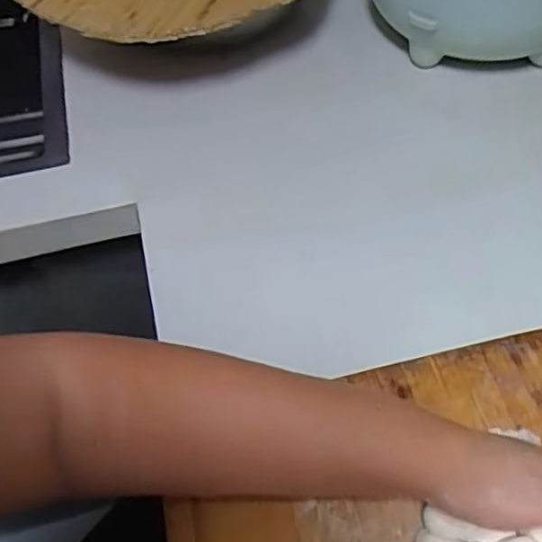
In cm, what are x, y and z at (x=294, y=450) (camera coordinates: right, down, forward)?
(1.3, 9.2, 34.2)

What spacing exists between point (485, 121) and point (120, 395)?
46.7cm

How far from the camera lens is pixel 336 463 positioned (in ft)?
1.11

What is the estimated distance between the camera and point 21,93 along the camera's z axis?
38.01 inches

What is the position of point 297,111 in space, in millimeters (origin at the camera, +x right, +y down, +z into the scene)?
(28, -164, 668)

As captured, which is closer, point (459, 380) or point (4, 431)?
point (4, 431)

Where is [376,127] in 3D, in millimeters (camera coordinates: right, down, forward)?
(108, -146, 650)

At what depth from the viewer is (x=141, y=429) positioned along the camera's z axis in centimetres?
34.3

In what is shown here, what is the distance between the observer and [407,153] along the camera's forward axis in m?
0.63

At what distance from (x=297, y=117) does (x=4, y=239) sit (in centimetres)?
29.6

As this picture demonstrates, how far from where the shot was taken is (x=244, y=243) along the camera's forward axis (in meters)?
0.65

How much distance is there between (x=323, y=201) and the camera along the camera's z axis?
63.7 cm

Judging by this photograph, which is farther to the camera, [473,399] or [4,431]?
[473,399]

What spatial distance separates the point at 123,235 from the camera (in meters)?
0.62

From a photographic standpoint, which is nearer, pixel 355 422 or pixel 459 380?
pixel 355 422

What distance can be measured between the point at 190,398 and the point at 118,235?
304 mm

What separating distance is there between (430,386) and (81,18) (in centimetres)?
45.4

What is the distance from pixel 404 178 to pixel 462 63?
17.2 centimetres

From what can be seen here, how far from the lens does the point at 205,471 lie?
35.0 cm

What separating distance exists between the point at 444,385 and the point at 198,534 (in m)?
0.18

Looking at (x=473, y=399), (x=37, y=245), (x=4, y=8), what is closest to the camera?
(x=473, y=399)

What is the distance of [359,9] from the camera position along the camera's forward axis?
0.76 m

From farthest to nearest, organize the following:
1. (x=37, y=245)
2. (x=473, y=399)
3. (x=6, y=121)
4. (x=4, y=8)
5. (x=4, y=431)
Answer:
1. (x=6, y=121)
2. (x=4, y=8)
3. (x=37, y=245)
4. (x=473, y=399)
5. (x=4, y=431)
